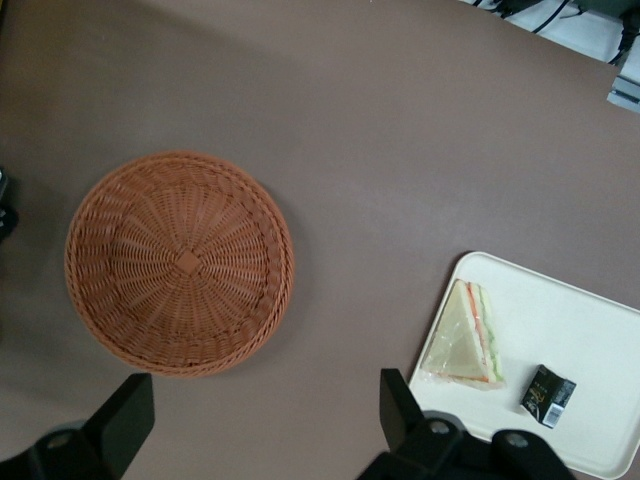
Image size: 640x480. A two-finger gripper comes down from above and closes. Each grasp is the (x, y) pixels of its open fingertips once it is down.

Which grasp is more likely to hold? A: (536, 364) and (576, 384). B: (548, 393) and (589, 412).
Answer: A

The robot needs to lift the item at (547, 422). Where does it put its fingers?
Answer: [[527, 419], [560, 368]]

